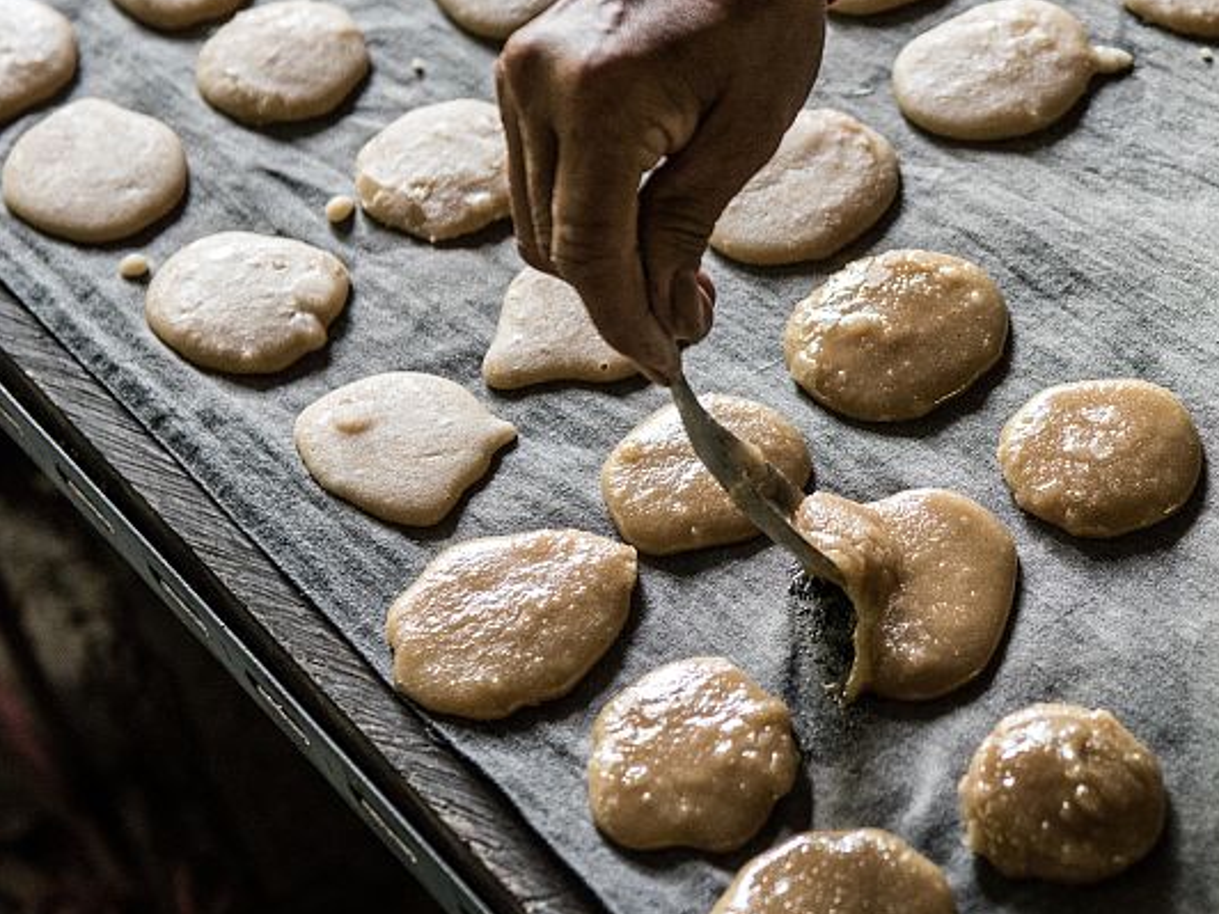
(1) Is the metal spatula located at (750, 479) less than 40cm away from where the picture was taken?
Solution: No
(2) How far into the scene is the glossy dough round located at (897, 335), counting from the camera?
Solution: The glossy dough round located at (897, 335) appears at a camera distance of 81.1cm.
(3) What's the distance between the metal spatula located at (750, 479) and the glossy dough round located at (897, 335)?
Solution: The glossy dough round located at (897, 335) lies at a distance from the metal spatula located at (750, 479) of about 9.8cm.
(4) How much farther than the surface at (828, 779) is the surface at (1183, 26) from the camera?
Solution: The difference in camera distance, the surface at (1183, 26) minus the surface at (828, 779), is 15.2cm.
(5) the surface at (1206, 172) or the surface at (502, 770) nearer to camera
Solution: Depth-wise, of the surface at (1206, 172) and the surface at (502, 770), the nearer is the surface at (502, 770).
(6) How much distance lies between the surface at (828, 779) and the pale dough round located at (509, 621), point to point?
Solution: The distance from the surface at (828, 779) to the pale dough round located at (509, 621) is 9.5cm.
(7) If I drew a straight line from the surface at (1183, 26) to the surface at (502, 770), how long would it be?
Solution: Going straight from the surface at (1183, 26) to the surface at (502, 770) covers 31.5cm.
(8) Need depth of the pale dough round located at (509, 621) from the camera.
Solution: The pale dough round located at (509, 621) has a depth from the camera of 75.5cm.
